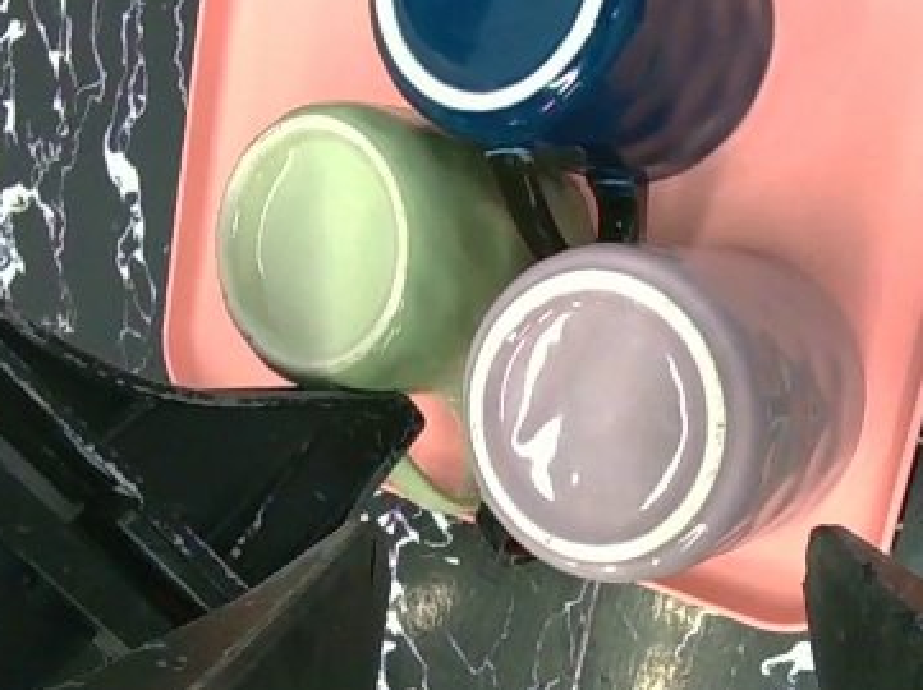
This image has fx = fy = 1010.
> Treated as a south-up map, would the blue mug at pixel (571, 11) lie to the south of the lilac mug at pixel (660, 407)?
Yes.
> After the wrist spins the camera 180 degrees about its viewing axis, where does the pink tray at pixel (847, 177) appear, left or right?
Left.
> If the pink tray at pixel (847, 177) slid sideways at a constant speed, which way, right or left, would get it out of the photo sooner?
Right.
